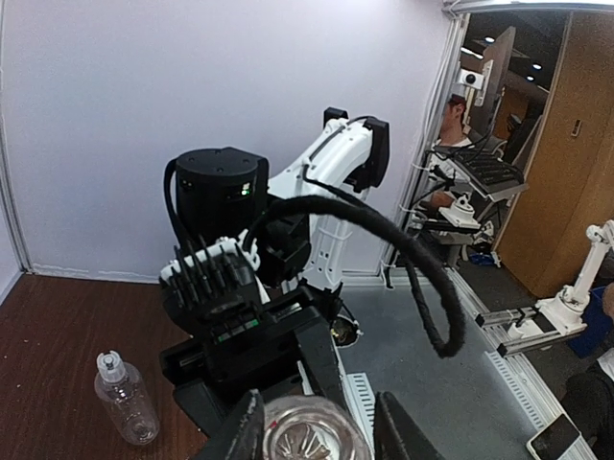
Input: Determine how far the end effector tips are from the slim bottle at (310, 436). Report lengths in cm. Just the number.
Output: 3.4
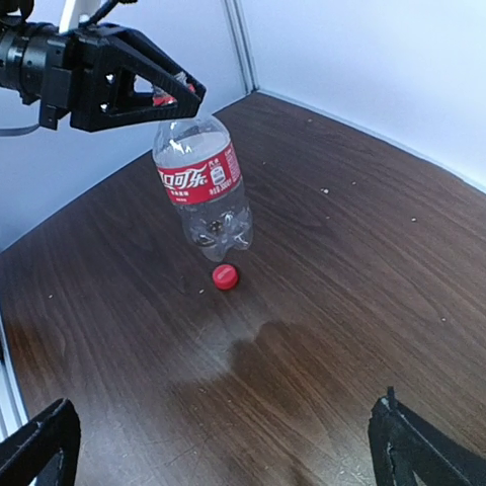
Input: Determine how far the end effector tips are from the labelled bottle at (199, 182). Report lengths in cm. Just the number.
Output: 18.7
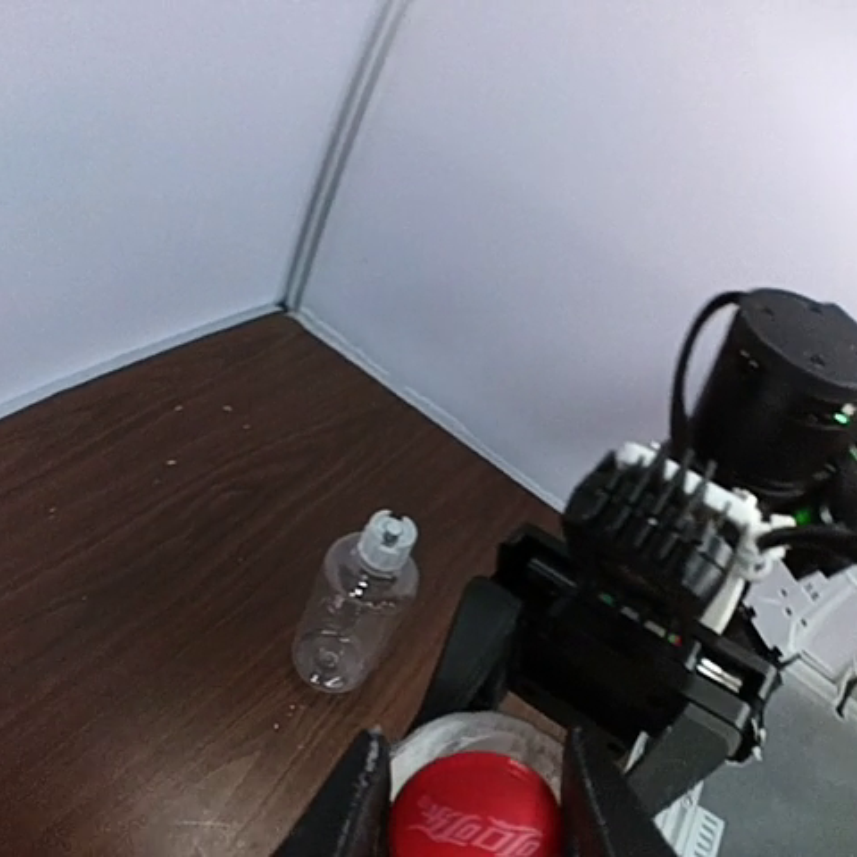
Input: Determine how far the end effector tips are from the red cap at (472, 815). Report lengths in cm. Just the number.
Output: 1.3
